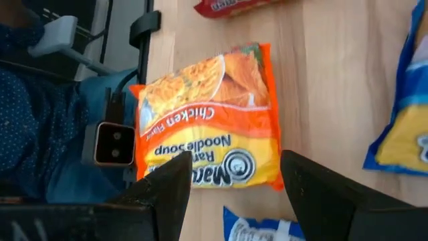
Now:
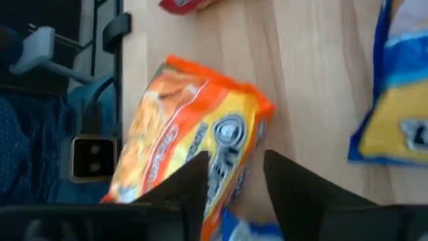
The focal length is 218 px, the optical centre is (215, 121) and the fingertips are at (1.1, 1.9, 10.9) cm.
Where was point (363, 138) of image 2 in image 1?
[380, 149]
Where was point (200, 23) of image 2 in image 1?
[230, 30]
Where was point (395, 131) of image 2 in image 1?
[411, 144]
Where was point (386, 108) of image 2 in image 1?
[405, 124]
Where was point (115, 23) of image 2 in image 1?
[144, 19]
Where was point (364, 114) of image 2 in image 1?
[382, 128]
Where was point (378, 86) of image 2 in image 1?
[399, 103]
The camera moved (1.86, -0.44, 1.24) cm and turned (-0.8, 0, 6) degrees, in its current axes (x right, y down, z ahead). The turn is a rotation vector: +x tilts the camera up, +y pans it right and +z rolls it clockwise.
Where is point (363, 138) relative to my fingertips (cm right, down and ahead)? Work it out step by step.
Match in image 1: (380, 149)
Lens distortion: small
Without the rotation = (380, 149) rotated by (0.8, 0, -6) degrees = (382, 129)
Shift in x = 382 - 363 = 19 px
Pixels from centre = 382 - 215 = 167 px
Depth = (focal length · move right - pixels from centre · move ahead) / shift = (218 · 1.86 - 167 · 1.24) / 19 = (405.48 - 207.08) / 19 = 198.4 / 19 = 10.4 cm
Right of the camera = (x - centre x) · depth / focal length = (363 - 215) · 10.4 / 218 = 7.1 cm
Down from the camera = (y - centre y) · depth / focal length = (138 - 121) · 10.4 / 218 = 0.8 cm
Offset = (right, down, depth) - fingertips = (7.1, 0.8, 10.4) - (1.1, 1.9, 10.9) = (6.0, -1.1, -0.5) cm
Between the fingers? no
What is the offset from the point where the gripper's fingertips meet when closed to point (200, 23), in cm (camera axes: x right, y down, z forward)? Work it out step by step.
Match in image 1: (230, 30)
Lens distortion: small
Without the rotation = (230, 30) rotated by (0.8, 0, -6) degrees = (220, 25)
Shift in x = 220 - 200 = 20 px
Pixels from centre = 220 - 215 = 5 px
Depth = (focal length · move right - pixels from centre · move ahead) / shift = (218 · 1.86 - 5 · 1.24) / 20 = (405.48 - 6.2) / 20 = 399.28 / 20 = 20.0 cm
Right of the camera = (x - centre x) · depth / focal length = (200 - 215) · 20.0 / 218 = -1.4 cm
Down from the camera = (y - centre y) · depth / focal length = (23 - 121) · 20.0 / 218 = -9.0 cm
Offset = (right, down, depth) - fingertips = (-1.4, -9.0, 20.0) - (1.1, 1.9, 10.9) = (-2.5, -10.9, 9.1) cm
Between the fingers? no
